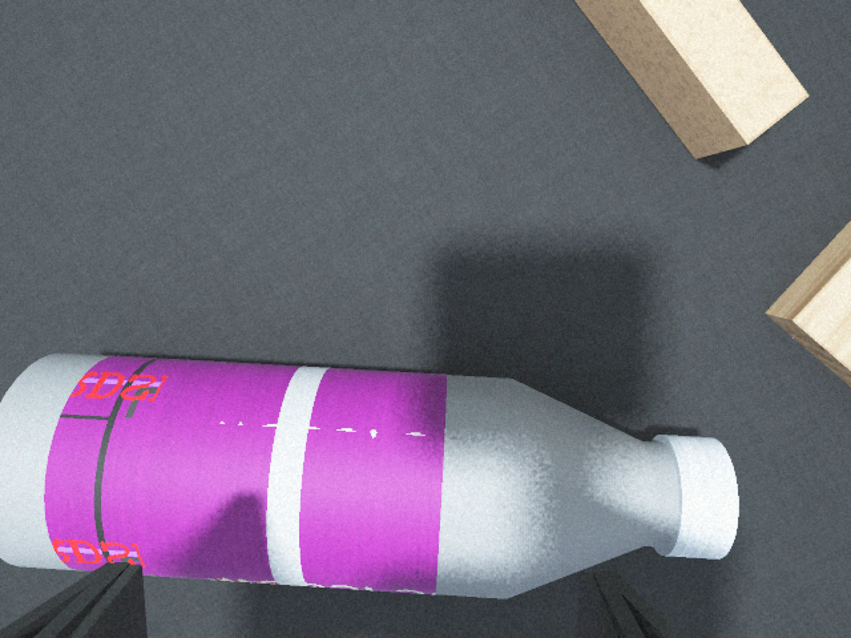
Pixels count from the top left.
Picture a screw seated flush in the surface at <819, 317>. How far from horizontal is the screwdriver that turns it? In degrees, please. roughly 90 deg
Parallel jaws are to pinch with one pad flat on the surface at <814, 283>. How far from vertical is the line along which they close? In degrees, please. roughly 90 deg
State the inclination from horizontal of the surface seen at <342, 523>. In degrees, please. roughly 2 deg
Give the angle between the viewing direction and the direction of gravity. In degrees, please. roughly 8 deg
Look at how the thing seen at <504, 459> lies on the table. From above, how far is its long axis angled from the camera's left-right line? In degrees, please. roughly 3 deg
